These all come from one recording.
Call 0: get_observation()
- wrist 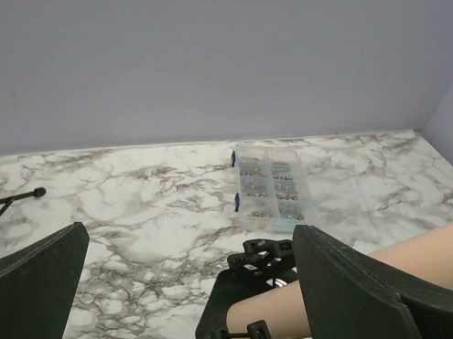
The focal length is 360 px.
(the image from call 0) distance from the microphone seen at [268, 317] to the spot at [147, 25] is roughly 0.530 m
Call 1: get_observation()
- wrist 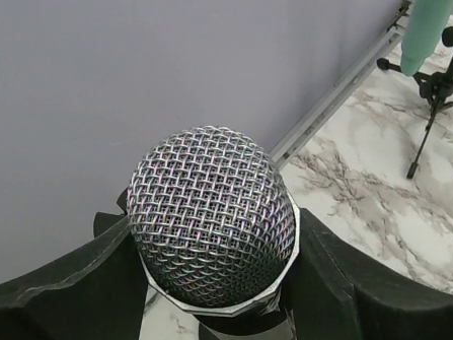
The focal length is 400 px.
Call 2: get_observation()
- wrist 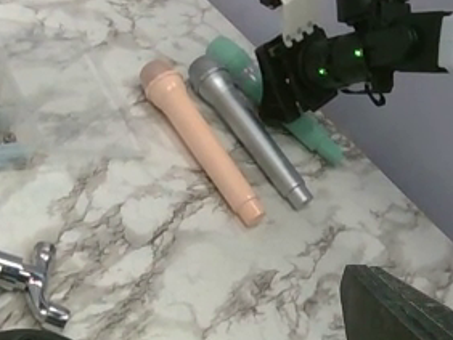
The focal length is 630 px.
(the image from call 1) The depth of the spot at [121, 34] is 0.287 m.
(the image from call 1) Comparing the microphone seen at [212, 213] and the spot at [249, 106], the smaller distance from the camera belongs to the microphone seen at [212, 213].
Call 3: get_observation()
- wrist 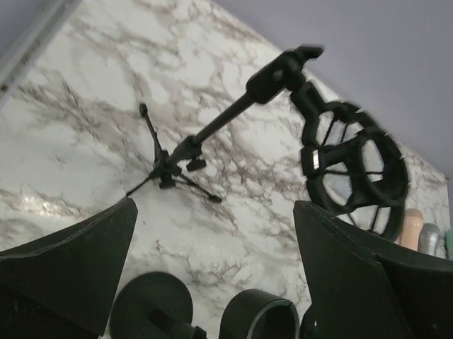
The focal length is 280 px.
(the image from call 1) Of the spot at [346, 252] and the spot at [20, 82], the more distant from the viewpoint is the spot at [20, 82].
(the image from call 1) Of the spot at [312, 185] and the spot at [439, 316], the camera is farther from the spot at [312, 185].
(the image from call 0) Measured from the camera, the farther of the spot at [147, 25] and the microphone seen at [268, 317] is the spot at [147, 25].
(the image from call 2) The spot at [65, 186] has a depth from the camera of 0.623 m.
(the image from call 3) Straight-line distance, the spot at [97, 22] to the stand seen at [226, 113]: 0.350 m.
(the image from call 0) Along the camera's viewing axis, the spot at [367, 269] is 0.095 m out.
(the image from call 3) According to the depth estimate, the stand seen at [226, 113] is 0.223 m from the camera.
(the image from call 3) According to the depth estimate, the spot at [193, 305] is 0.402 m from the camera.
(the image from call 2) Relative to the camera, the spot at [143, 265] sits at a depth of 0.602 m.
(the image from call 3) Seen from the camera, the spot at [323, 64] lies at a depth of 0.654 m.
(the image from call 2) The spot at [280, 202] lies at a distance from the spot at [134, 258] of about 0.223 m.
